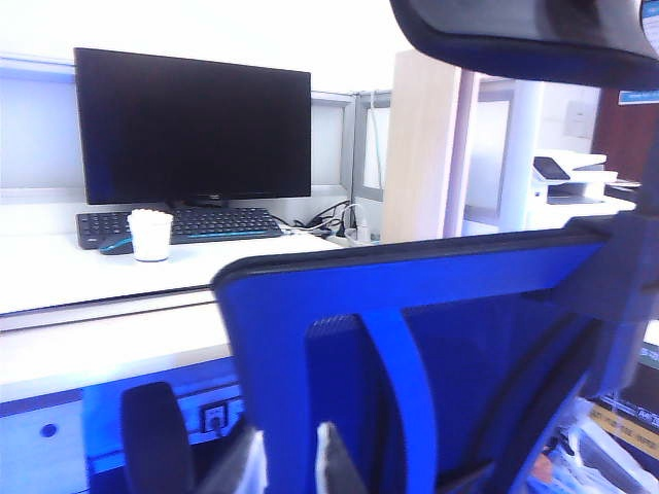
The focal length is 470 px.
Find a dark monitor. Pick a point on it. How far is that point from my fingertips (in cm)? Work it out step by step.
Where the fingertips would meet: pixel (292, 435), depth: about 9.5 cm
Dark monitor: pixel (175, 129), depth: about 109.4 cm
Forward = object depth - fingertip depth = 109.4 - 9.5 = 99.9 cm
Right of the fingertips: about -37.0 cm
Down from the fingertips: about -31.6 cm
Straight-line distance = sqrt(forward^2 + right^2 + down^2) = sqrt(99.9^2 + (-37.0)^2 + (-31.6)^2) = 111.1 cm
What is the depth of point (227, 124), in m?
1.137
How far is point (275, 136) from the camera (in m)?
1.193
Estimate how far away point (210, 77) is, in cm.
109.3
